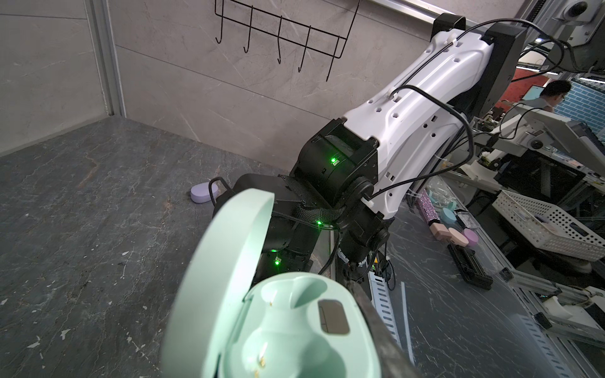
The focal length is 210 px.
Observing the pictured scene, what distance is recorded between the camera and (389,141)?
21.9cm

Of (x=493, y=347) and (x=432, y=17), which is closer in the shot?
(x=493, y=347)

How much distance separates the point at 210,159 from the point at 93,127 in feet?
1.047

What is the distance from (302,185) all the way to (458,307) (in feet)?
1.605

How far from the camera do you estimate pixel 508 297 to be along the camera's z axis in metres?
0.535

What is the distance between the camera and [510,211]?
95.1cm

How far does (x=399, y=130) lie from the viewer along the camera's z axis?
22.5 cm

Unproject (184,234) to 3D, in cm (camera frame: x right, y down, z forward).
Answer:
(-23.0, 10.2, 41.3)

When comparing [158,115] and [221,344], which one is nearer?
[221,344]

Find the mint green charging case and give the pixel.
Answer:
(295,327)

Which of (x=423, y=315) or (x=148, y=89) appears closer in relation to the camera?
(x=423, y=315)

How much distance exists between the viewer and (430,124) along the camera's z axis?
0.319m

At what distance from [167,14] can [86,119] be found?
1.208 feet

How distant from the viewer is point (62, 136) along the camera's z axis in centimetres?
51.9

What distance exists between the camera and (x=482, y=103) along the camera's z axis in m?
0.281

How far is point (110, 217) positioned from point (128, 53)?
19.39 inches

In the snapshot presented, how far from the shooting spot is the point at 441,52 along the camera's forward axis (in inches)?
9.63

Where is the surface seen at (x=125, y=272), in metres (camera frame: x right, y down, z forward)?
(-0.279, 0.139, 0.334)
